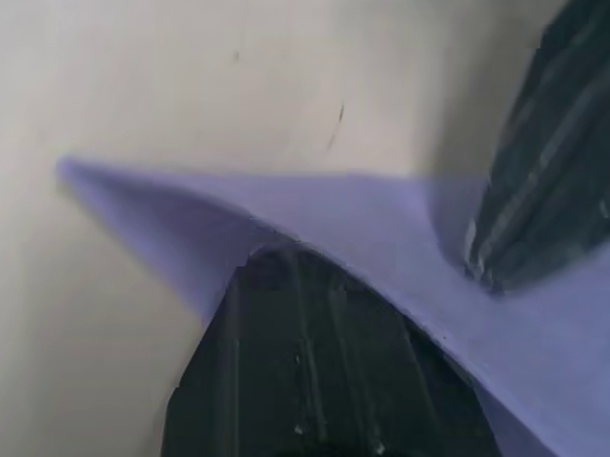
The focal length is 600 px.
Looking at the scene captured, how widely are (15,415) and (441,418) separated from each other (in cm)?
5.6

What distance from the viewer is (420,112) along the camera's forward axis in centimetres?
11.5

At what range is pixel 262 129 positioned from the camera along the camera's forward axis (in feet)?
0.36

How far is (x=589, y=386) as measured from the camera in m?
0.08

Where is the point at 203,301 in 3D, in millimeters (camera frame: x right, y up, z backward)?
(-15, -11, -86)

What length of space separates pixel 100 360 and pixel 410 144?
65mm

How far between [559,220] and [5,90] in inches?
3.90

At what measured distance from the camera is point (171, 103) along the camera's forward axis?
0.11 m

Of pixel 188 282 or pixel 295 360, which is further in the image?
pixel 188 282

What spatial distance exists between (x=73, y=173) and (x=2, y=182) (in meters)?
0.01

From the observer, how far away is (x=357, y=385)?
0.206ft

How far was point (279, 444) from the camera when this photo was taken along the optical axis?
5.5 cm

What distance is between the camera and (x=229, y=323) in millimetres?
67

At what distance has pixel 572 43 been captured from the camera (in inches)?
3.25

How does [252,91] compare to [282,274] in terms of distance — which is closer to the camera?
[282,274]

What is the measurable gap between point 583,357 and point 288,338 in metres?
0.04

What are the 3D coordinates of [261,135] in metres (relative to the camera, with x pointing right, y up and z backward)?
(-0.008, 0.017, -0.110)

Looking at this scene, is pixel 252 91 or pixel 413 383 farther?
pixel 252 91

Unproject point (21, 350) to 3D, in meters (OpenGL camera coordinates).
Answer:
(-0.040, -0.017, -0.082)

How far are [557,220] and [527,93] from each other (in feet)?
0.06

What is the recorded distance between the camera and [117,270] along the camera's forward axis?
3.50 inches
